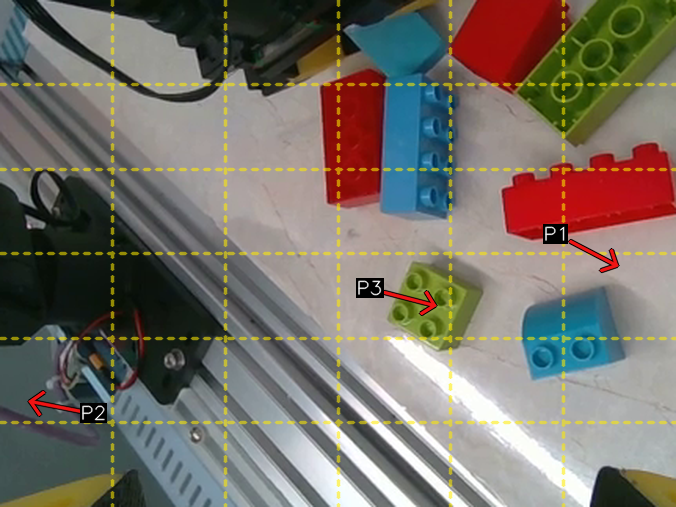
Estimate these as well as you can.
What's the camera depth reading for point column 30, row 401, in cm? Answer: Depth: 50.6 cm.
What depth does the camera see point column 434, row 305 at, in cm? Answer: The camera is 27.8 cm from point column 434, row 305.
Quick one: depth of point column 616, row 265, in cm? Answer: It's about 25.4 cm away.
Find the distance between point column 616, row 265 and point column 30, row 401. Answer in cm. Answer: About 46.1 cm apart.
